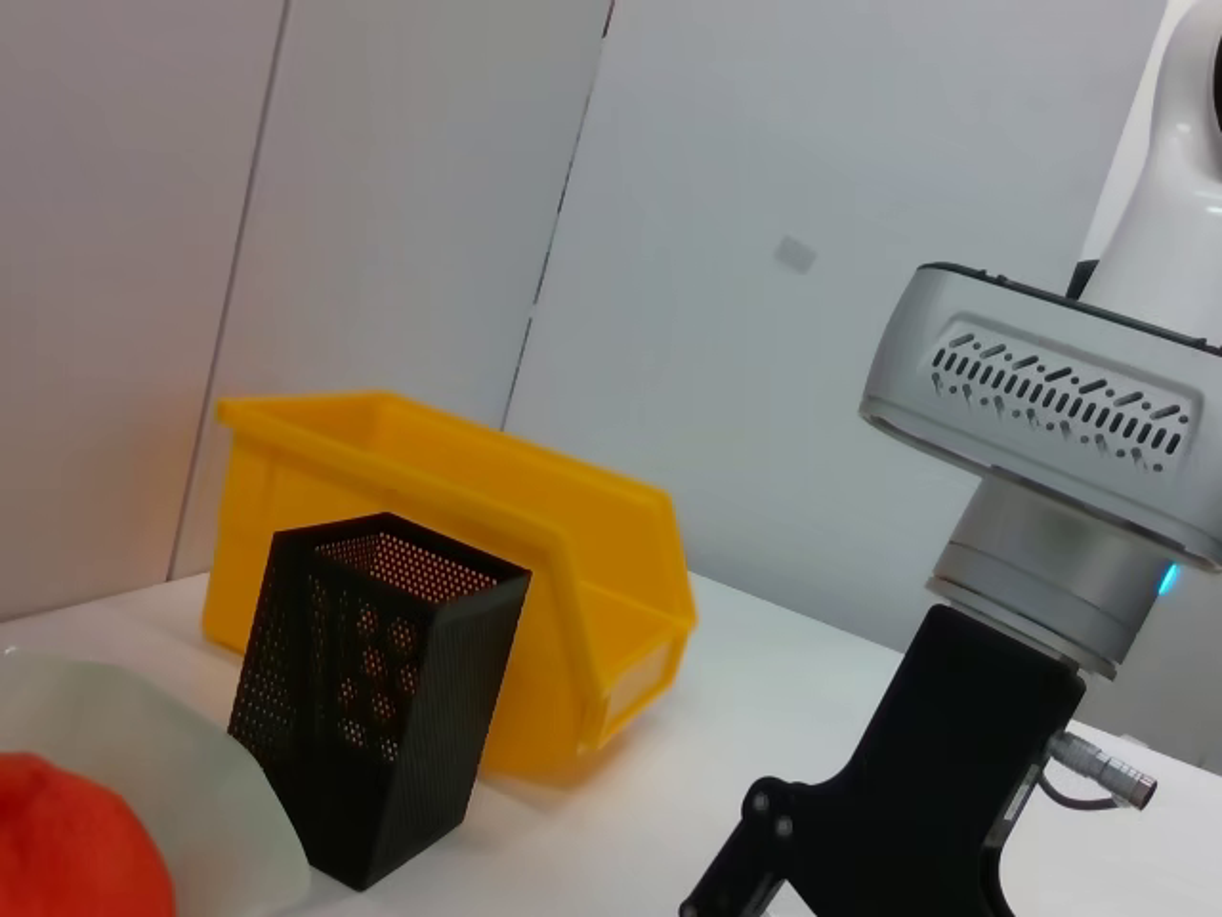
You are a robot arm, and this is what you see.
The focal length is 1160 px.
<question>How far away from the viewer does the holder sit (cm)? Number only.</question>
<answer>40.0</answer>
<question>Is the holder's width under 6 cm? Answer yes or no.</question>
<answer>No.</answer>
